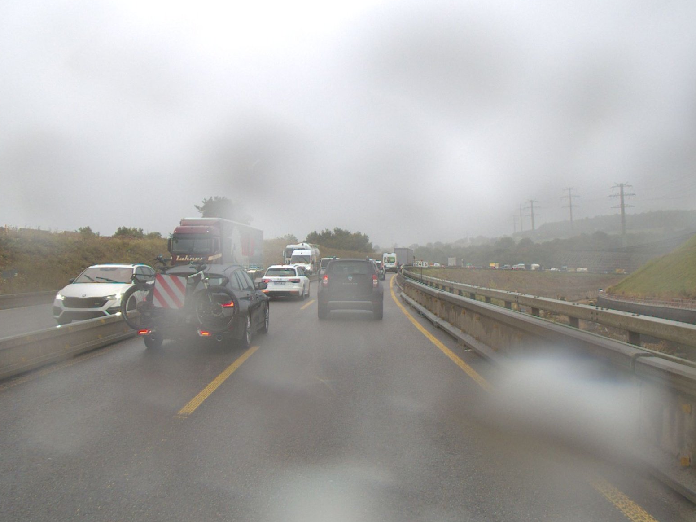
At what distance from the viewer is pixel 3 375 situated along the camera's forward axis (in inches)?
358

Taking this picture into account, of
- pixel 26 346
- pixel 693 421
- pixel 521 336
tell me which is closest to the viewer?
pixel 693 421

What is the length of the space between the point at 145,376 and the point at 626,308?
267 inches

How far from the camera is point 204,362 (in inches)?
429

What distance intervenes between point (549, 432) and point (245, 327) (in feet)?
18.5

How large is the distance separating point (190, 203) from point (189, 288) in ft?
4.03

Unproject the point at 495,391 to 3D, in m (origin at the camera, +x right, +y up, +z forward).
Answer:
(1.73, -1.46, 8.50)

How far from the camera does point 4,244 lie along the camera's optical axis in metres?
40.6

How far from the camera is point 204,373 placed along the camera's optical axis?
1087 centimetres

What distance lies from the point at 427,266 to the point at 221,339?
2058cm

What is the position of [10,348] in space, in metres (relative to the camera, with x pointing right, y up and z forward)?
(-4.34, -1.08, 9.29)

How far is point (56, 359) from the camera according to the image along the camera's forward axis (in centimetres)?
1043

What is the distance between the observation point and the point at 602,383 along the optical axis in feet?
21.0

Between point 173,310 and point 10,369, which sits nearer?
point 10,369

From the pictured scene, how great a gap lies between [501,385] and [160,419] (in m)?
4.25

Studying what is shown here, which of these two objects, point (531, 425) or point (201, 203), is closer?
point (531, 425)

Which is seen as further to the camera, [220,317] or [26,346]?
[220,317]

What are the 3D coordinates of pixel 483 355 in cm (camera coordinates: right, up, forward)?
(216, -143, 1152)

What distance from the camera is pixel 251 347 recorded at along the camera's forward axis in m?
11.6

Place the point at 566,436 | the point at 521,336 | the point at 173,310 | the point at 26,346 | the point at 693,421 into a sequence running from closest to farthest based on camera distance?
the point at 693,421, the point at 566,436, the point at 521,336, the point at 26,346, the point at 173,310

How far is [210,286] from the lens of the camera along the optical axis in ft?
36.3

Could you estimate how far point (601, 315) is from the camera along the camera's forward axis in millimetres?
8521

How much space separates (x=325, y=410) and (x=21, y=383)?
14.2ft
